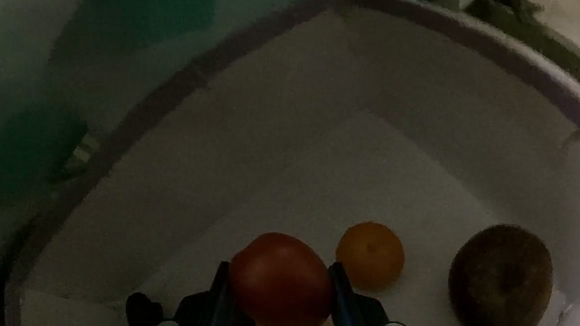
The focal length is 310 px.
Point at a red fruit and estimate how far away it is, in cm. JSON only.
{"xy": [280, 282], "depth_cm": 9.8}
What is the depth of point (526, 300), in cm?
11.4
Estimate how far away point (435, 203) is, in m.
0.201
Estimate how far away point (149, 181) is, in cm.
18.3
